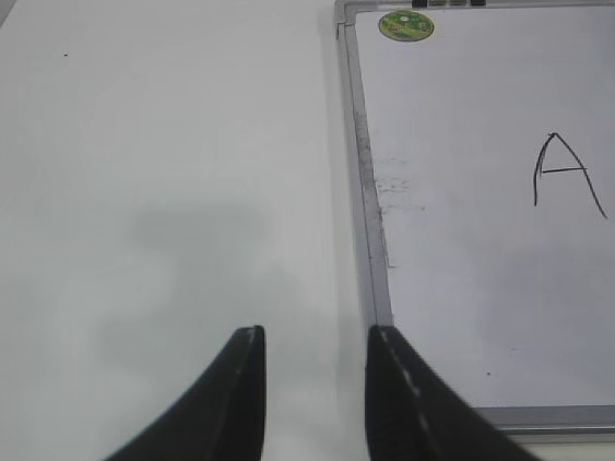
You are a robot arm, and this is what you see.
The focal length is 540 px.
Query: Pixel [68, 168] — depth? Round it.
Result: 17 inches
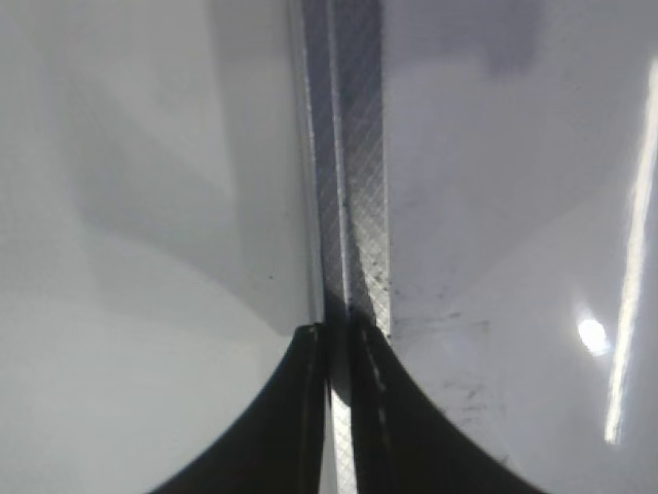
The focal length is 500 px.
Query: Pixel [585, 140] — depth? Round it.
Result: 4 inches
